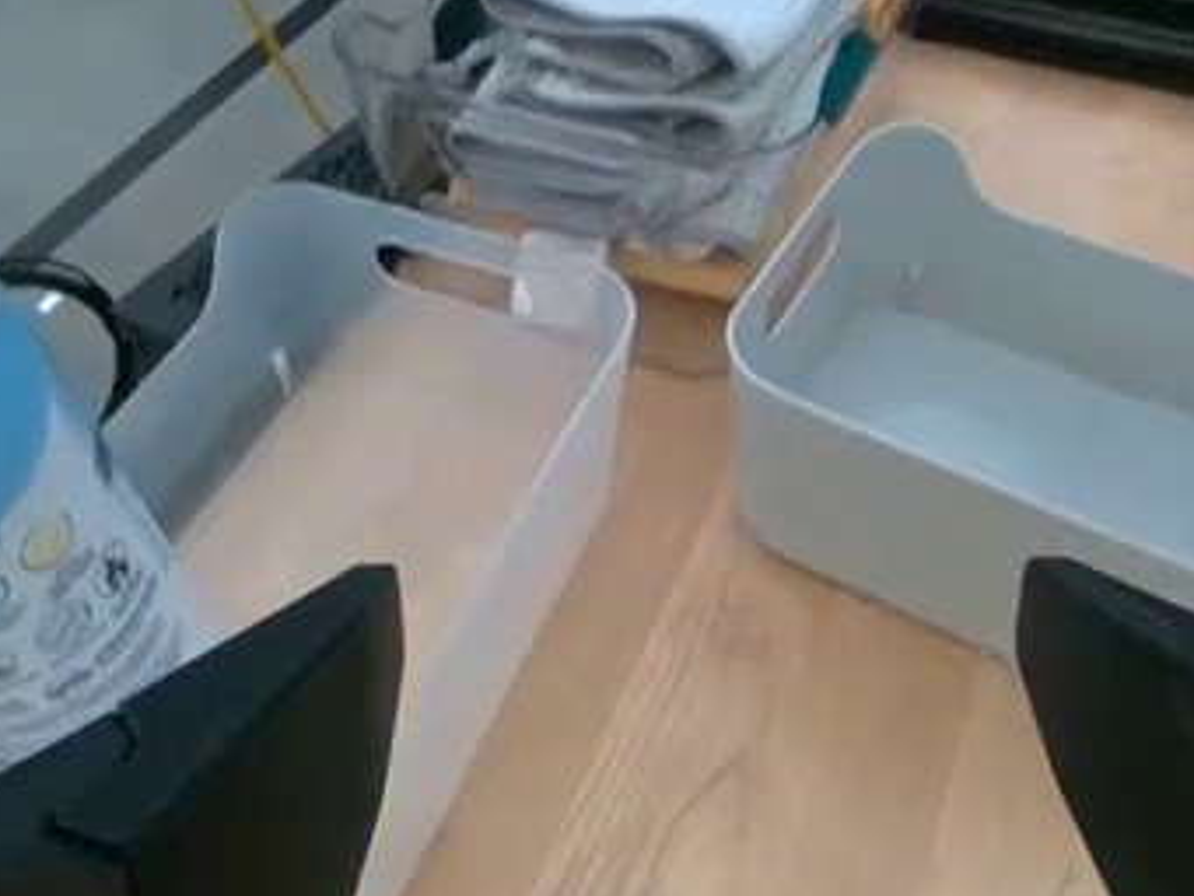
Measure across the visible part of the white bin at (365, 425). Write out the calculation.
True size: about 14.1 cm
Edges: (116, 417), (533, 632)
Apparent size = sqrt((533 - 116)^2 + (632 - 417)^2) = 469 px
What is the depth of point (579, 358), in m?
0.42
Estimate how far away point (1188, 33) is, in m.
0.53
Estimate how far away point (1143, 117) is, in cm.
51.5
